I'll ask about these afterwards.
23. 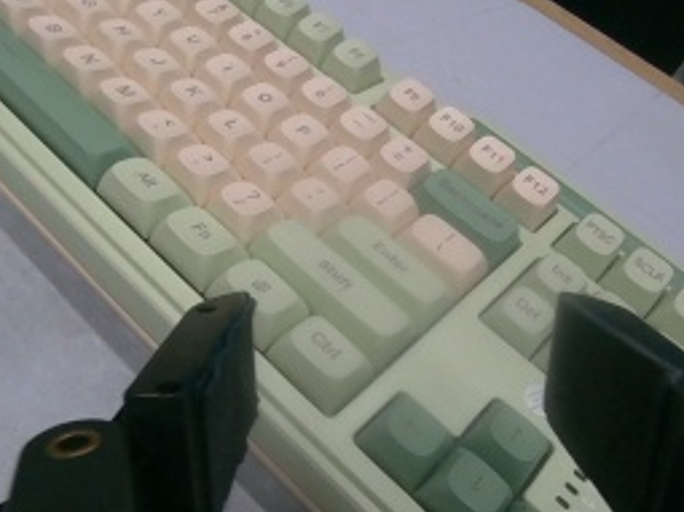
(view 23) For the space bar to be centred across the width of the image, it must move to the right.
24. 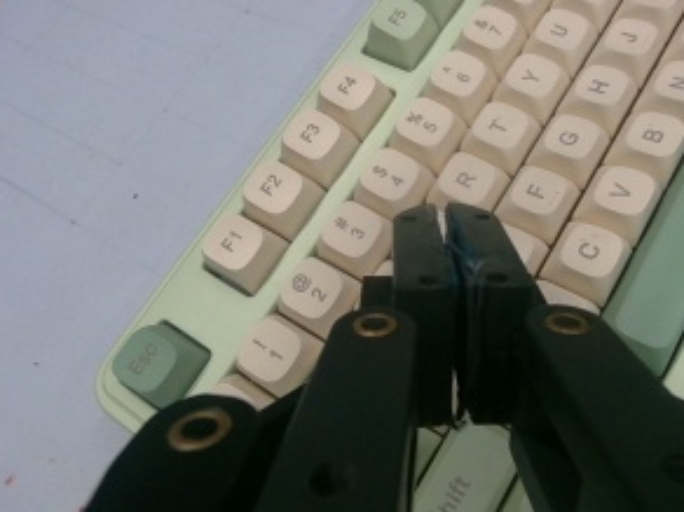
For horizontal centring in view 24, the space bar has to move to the left.
